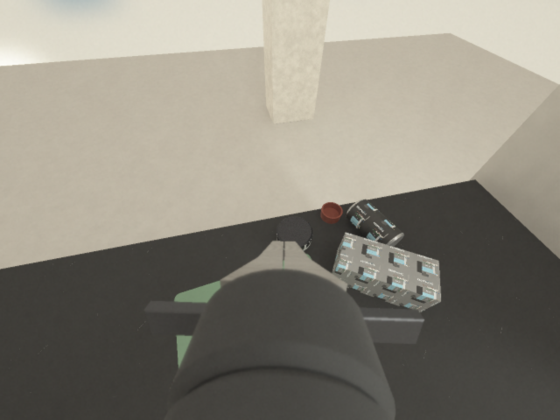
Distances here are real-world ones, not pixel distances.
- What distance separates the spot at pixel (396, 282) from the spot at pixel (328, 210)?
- 0.245 m
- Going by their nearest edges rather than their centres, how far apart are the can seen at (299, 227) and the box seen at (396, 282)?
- 0.064 m
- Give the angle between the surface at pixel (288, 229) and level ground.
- 0 degrees
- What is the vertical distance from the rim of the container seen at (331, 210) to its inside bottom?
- 0.019 m
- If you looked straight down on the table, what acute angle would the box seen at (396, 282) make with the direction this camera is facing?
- 70 degrees
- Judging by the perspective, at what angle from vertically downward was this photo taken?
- 37 degrees
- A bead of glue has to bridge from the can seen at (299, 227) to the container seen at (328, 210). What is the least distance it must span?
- 0.050 m
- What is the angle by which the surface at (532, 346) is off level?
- 0 degrees
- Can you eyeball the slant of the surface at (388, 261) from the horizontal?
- 0 degrees
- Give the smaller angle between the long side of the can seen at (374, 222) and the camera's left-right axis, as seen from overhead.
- 59 degrees
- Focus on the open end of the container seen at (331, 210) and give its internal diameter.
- 0.047 m
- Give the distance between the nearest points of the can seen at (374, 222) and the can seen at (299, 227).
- 0.096 m
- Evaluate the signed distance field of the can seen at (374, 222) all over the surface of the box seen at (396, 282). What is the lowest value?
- 0.015 m
